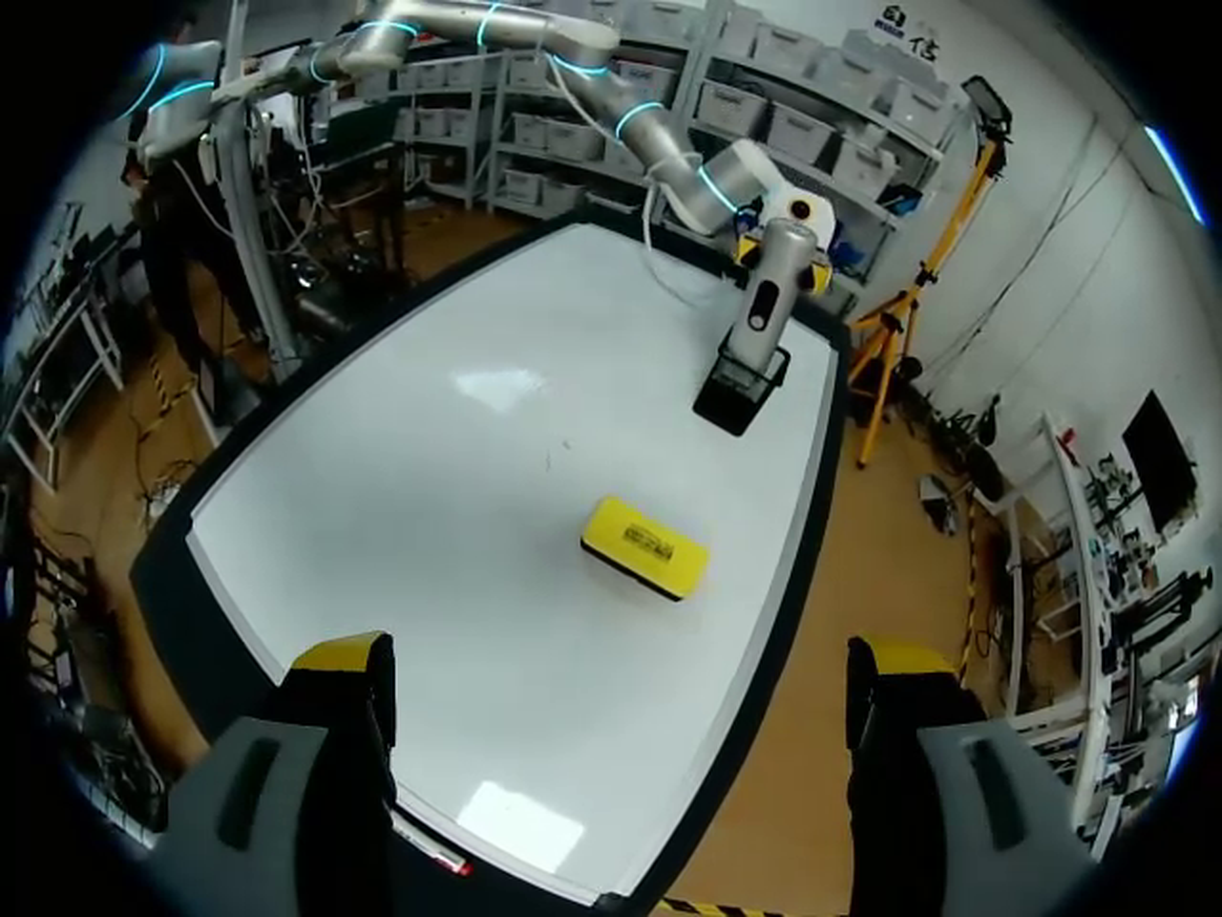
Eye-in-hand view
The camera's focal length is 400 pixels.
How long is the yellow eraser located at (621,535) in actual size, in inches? 4.3 inches
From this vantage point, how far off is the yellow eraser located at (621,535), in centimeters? 34.9 centimeters
